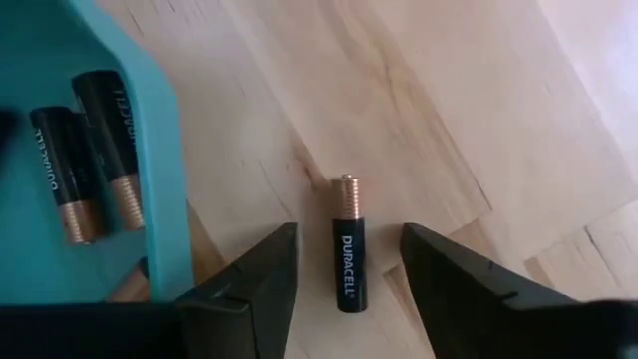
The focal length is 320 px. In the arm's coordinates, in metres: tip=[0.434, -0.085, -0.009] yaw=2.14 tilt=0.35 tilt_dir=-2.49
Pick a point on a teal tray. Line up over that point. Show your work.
Teal tray: at (63, 40)
Where the gripper would land: (355, 236)
Error right in the picture ≈ -0.093 m
Error up in the picture ≈ 0.063 m
Picture right, in the arm's axes = (cos(yaw), sin(yaw)) = (cos(2.14), sin(2.14)) = (-0.539, 0.842)
Picture up, in the arm's axes = (-sin(yaw), cos(yaw)) = (-0.842, -0.539)
Move = error right × picture right + error up × picture up = -0.093 × (-0.539, 0.842) + 0.063 × (-0.842, -0.539) = (-0.003, -0.112) m
New position = tip + move = (0.434, -0.085) + (-0.003, -0.112) = (0.431, -0.197) m
Distance to move = √((-0.003)² + (-0.112)²) = 0.112 m
Already lined up (within 0.02 m)? 0.112 ≥ 0.02, so no
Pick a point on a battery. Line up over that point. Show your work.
Battery: at (56, 126)
Where the gripper would land: (355, 236)
Error right in the picture ≈ -0.092 m
Error up in the picture ≈ 0.035 m
Picture right, in the arm's axes = (cos(yaw), sin(yaw)) = (cos(2.14), sin(2.14)) = (-0.539, 0.842)
Picture up, in the arm's axes = (-sin(yaw), cos(yaw)) = (-0.842, -0.539)
Move = error right × picture right + error up × picture up = -0.092 × (-0.539, 0.842) + 0.035 × (-0.842, -0.539) = (0.020, -0.096) m
New position = tip + move = (0.434, -0.085) + (0.020, -0.096) = (0.454, -0.181) m
Distance to move = √(0.020² + (-0.096)²) = 0.098 m
Already lined up (within 0.02 m)? 0.098 ≥ 0.02, so no
